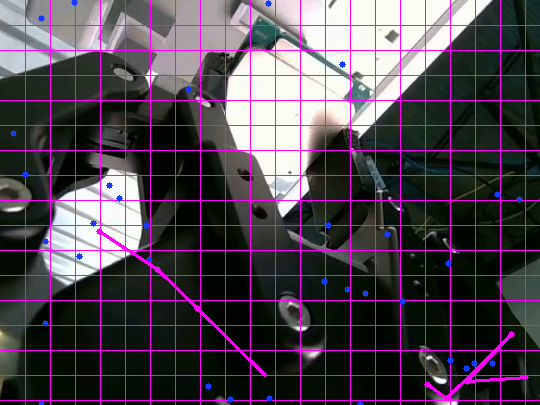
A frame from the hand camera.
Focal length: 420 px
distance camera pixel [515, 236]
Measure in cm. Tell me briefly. From the lens, pixel [515, 236] is about 161 cm away.
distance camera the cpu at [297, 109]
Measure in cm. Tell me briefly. Seen from the camera, the cpu at [297, 109] lies at a depth of 14 cm.
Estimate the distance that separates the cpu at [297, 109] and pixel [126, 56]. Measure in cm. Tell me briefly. The vector from the cpu at [297, 109] to pixel [126, 56] has a length of 20 cm.
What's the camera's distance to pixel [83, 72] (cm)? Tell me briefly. Relative to the camera, pixel [83, 72] sits at a depth of 9 cm.
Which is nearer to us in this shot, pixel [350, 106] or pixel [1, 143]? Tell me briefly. For pixel [350, 106] versus pixel [1, 143], closer to the camera is pixel [1, 143].
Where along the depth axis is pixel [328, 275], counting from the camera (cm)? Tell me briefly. The distance from the camera to pixel [328, 275] is 9 cm.
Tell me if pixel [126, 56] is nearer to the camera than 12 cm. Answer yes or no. No
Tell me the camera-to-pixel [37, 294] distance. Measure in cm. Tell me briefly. The z-distance from the camera to pixel [37, 294] is 6 cm.
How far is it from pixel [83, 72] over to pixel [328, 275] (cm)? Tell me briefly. Measured in 3D, the distance from pixel [83, 72] to pixel [328, 275] is 7 cm.
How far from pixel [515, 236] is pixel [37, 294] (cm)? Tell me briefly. The distance of pixel [37, 294] from pixel [515, 236] is about 182 cm.
